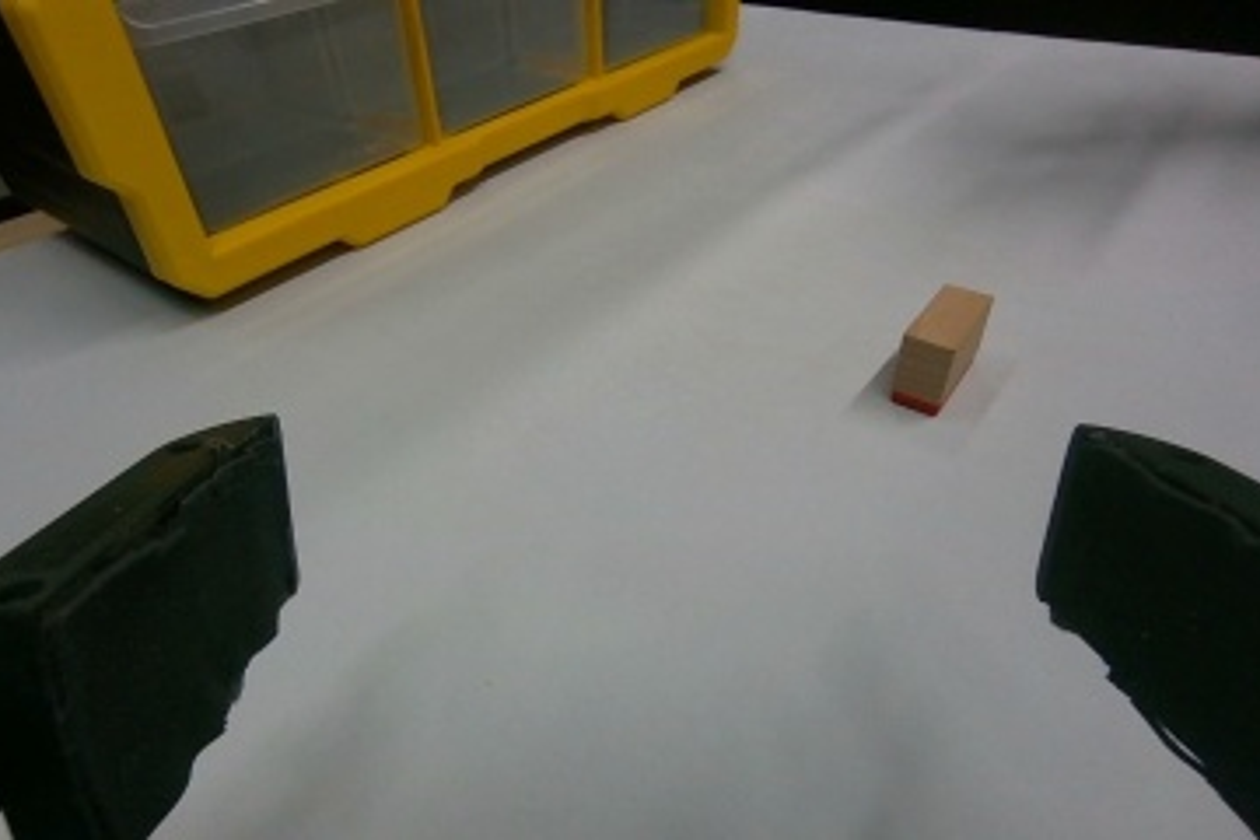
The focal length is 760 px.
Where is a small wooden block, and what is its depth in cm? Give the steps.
Pixel: (943, 337)
Edge pixels: (917, 406), (961, 288)
Span in the image = sqrt((961 - 917)**2 + (406 - 288)**2) = 126 px
Physical span ~ 3.9 cm
Distance from the camera = focal length * physical span / span in the image = 760 * 3.9 / 126 = 23.5 cm
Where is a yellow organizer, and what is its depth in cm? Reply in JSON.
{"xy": [281, 124], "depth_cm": 29.2}
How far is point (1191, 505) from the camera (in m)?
0.072
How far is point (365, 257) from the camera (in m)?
0.322
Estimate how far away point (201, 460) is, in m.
0.077
